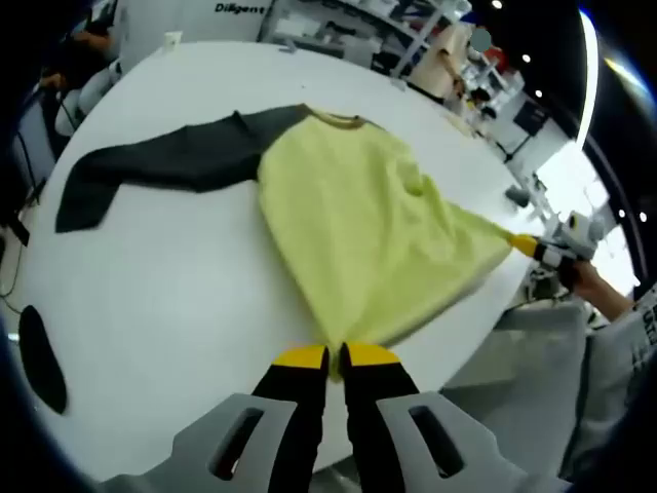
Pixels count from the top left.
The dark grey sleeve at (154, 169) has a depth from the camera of 6.4 in.
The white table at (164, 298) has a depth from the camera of 5.1 in.
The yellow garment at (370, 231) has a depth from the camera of 9.0 in.
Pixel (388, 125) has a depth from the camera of 18.1 in.
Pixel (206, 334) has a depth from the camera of 5.3 in.
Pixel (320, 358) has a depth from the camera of 3.5 in.
